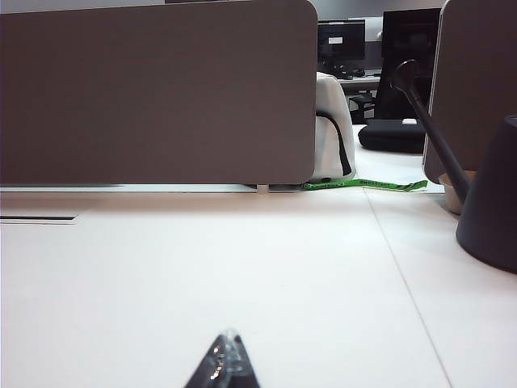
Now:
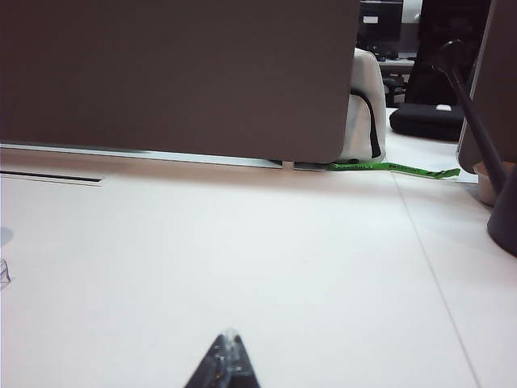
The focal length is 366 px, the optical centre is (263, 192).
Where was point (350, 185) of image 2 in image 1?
[324, 204]
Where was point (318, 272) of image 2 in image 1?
[296, 294]
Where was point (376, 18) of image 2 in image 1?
[340, 39]
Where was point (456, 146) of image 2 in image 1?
[421, 159]
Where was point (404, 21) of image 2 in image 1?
[367, 40]
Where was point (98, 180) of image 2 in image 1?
[72, 218]
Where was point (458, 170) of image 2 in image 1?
[425, 182]
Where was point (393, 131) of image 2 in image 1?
[362, 147]
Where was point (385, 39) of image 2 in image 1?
[351, 57]
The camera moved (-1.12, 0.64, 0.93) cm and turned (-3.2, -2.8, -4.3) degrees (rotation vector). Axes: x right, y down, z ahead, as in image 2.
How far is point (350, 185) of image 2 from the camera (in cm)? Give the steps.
Same point in image 1: (324, 204)
Lens distortion: small
Corrected for the turn = (324, 204) rotated by (3.2, 2.8, 4.3) degrees = (342, 189)
Disparity in x = 342 − 350 = -8 px, too small to triangulate
Depth by eye ≈ 65.1 cm
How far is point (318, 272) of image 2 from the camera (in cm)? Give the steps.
Same point in image 1: (296, 294)
Lens distortion: small
Corrected for the turn = (296, 294) rotated by (3.2, 2.8, 4.3) degrees = (307, 276)
Disparity in x = 307 − 318 = -11 px
Pixels from centre = 307 − 263 = 44 px
Depth = (focal length × move right − pixels from centre × move ahead) / disparity = (366 × (-1.12) − 44 × 0.93) / (-11) = (-409.92 − 40.92) / (-11) = -450.84 / (-11) = 41.0 cm
